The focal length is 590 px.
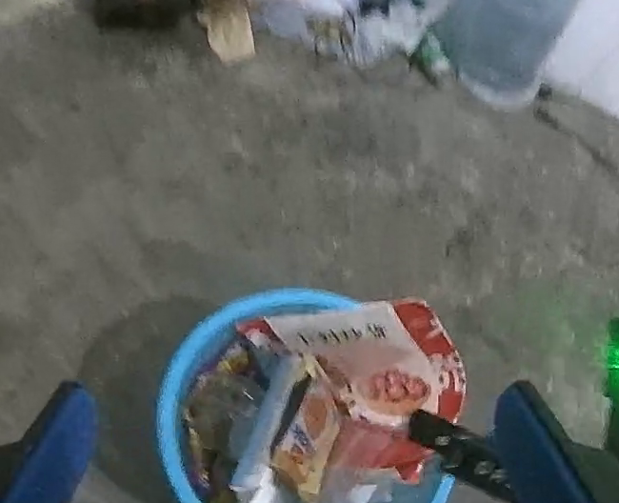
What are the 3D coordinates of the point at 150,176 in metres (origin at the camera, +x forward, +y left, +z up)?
(0.814, 0.226, 0.106)

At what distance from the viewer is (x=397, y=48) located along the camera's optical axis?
1182 millimetres

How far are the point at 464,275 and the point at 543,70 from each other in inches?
29.32

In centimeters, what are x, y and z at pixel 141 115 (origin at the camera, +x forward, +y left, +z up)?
(88.9, 26.5, 21.5)

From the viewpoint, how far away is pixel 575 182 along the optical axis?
1097 mm

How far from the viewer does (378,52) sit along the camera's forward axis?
1.165 m

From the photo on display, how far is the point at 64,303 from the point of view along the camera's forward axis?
655mm

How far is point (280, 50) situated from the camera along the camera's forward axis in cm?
110.1

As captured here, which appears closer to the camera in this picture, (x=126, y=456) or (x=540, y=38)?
(x=126, y=456)

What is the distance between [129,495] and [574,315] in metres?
0.715

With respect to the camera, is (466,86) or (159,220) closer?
(159,220)

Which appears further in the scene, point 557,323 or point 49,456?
point 557,323

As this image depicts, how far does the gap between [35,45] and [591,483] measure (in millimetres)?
1098

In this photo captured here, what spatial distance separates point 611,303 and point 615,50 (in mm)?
656

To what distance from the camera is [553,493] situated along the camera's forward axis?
0.086 meters

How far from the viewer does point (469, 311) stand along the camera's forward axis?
2.710 ft

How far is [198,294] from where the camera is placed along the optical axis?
2.349 feet

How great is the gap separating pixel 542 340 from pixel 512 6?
0.686 metres

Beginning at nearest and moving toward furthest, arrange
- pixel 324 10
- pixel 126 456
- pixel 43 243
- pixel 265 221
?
pixel 126 456 < pixel 43 243 < pixel 265 221 < pixel 324 10

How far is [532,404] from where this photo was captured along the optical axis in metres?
0.102

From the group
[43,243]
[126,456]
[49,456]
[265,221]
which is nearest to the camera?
[49,456]

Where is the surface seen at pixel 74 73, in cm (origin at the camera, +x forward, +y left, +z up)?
(91.8, 40.0, 30.3)

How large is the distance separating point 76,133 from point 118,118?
0.075 m
